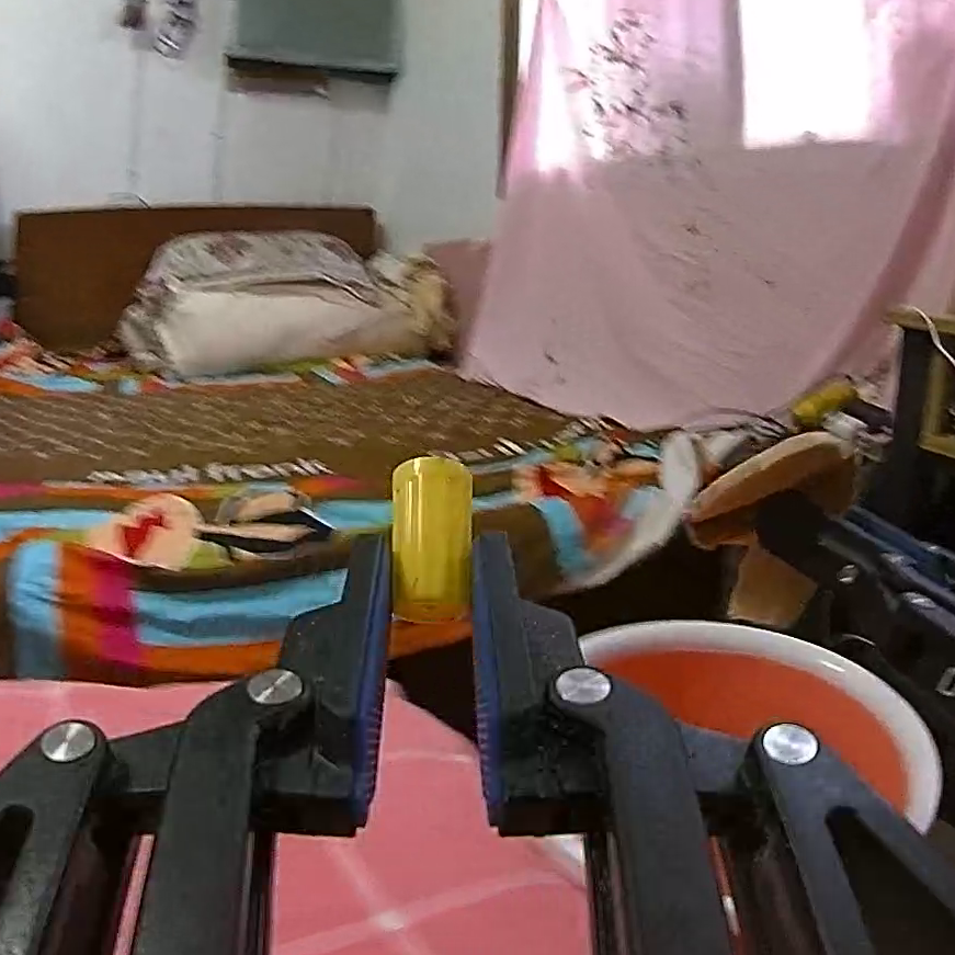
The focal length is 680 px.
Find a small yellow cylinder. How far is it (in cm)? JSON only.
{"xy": [429, 536], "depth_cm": 11.9}
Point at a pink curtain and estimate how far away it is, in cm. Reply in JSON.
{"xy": [755, 186], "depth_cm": 117.2}
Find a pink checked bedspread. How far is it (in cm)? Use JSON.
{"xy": [417, 930], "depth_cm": 19.0}
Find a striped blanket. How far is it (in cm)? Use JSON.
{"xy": [218, 503], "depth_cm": 89.4}
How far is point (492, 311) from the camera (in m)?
1.91
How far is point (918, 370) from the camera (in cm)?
61.0
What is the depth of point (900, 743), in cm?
30.5
